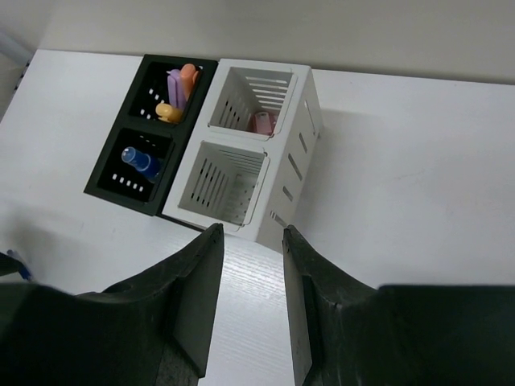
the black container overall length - 0.185 m
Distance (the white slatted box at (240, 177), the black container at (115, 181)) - 0.154 m
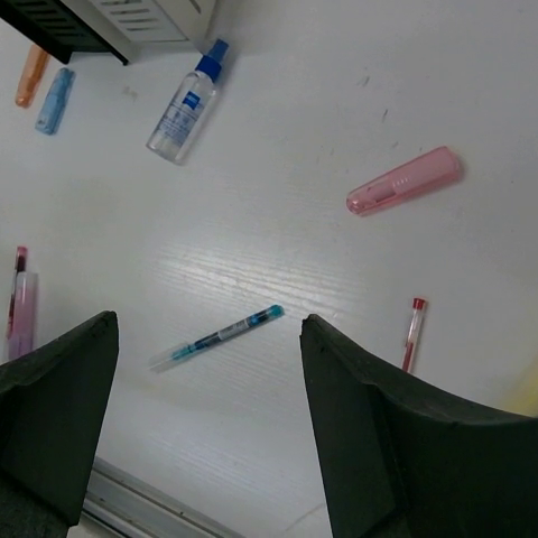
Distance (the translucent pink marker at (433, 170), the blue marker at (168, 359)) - 0.280 m
